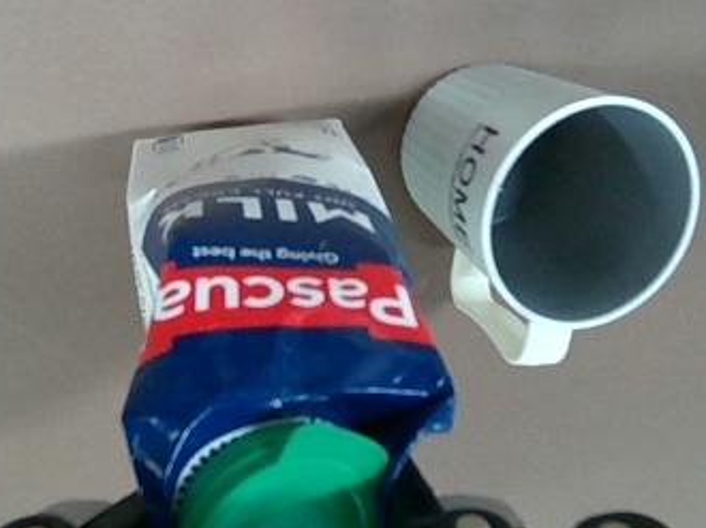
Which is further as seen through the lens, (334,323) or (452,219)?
(452,219)

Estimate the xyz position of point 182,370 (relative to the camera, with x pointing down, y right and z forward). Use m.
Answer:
(0.017, -0.027, 0.133)

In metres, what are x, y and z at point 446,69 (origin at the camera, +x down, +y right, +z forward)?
(-0.082, 0.039, 0.344)

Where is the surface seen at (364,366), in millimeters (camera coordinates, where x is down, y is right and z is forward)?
(16, 2, 136)

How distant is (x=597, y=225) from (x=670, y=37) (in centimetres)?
10.7

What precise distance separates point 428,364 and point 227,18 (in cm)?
21.5

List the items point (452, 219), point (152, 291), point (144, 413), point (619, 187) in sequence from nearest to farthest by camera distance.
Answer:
point (144, 413), point (152, 291), point (452, 219), point (619, 187)

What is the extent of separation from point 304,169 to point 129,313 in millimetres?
164

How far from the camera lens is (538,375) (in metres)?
0.41

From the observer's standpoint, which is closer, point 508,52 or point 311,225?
point 311,225

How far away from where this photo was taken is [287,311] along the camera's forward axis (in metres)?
0.15

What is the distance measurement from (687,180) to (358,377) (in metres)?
0.19

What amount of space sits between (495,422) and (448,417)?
28.8 centimetres

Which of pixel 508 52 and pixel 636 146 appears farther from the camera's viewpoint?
pixel 508 52

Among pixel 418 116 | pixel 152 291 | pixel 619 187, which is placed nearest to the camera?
pixel 152 291

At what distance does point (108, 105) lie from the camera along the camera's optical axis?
12.42 inches

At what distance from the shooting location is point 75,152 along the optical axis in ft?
1.05

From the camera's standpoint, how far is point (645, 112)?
0.27 meters

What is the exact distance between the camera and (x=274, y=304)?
0.15m

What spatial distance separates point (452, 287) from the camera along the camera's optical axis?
0.36m

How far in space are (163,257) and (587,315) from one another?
0.17m

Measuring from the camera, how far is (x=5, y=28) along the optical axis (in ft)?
0.97

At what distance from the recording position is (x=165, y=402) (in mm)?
128
